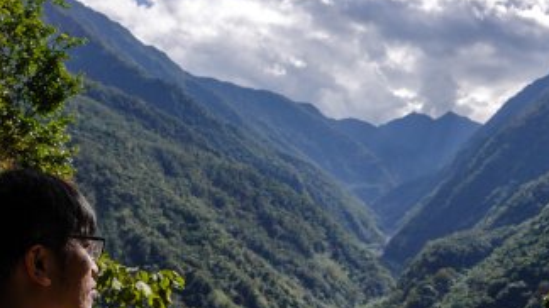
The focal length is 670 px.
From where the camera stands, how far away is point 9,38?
12581mm

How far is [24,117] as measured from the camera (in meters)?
12.5

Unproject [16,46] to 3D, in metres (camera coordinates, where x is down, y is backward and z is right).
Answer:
(-2.02, -12.79, -4.88)

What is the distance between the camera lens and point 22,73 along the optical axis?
510 inches

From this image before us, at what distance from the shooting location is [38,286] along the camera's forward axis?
1.94 m

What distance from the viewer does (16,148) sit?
12.3m

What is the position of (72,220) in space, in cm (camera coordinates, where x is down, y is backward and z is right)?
(21, -203, -62)

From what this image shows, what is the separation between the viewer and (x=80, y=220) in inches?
82.4

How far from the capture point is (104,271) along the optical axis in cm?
520

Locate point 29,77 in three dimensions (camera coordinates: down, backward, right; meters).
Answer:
(-1.50, -13.24, -4.80)

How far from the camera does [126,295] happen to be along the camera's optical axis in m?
5.25

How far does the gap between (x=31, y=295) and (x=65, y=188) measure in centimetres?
34

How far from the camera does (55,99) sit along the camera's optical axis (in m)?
13.6
